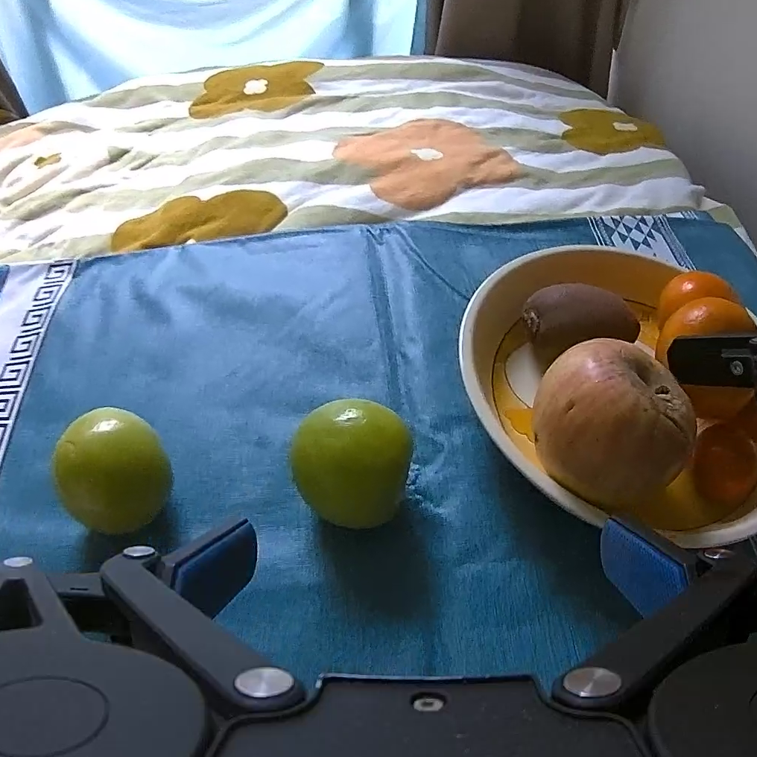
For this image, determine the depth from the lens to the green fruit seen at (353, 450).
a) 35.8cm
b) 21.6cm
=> b
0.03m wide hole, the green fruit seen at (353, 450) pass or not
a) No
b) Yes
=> a
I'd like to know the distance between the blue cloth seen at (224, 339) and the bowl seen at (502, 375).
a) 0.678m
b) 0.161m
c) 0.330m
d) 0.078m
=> b
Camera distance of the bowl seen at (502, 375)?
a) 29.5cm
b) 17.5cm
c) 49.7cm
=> a
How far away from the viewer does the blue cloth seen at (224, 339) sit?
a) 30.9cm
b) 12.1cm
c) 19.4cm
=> a
